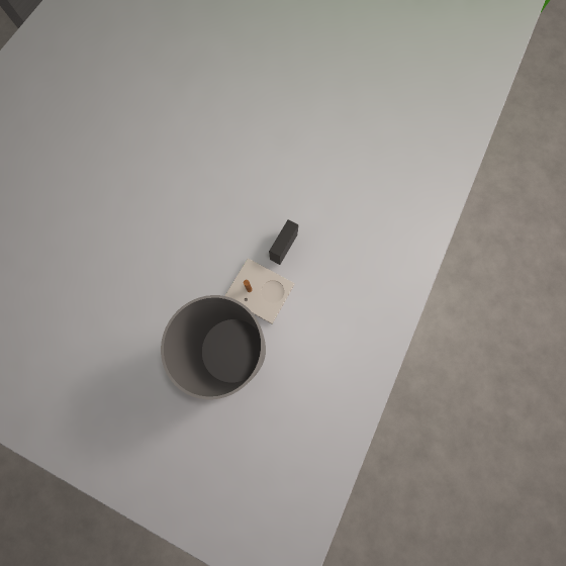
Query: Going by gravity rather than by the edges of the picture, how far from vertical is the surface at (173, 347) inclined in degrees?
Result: 1
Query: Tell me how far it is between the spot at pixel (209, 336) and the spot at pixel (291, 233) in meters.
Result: 0.18
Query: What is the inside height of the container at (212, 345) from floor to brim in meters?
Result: 0.14
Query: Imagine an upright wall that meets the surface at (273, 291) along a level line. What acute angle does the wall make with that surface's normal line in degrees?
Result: 0
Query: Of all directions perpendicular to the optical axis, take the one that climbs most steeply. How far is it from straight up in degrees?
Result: 77
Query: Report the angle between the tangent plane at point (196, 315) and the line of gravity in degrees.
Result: 2
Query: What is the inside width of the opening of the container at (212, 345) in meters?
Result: 0.10
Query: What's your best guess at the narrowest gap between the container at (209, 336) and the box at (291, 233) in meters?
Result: 0.09
